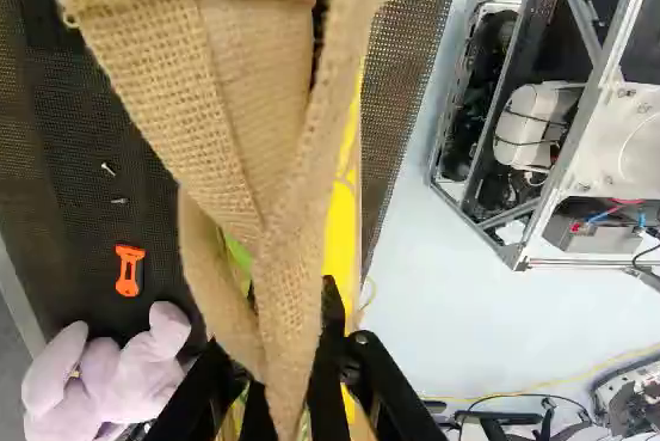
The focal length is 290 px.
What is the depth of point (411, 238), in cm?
120.8
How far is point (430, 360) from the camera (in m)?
1.559
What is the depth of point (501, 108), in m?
0.660
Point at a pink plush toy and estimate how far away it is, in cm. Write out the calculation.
Pixel: (85, 390)
Edges: (72, 324), (133, 423)
Size in the image = √((133 − 72)² + (423 − 324)²) = 116 px
Physical size ≈ 20.3 cm
Distance = focal length × physical size / size in the image = 290 × 20.3 / 116 = 50.8 cm
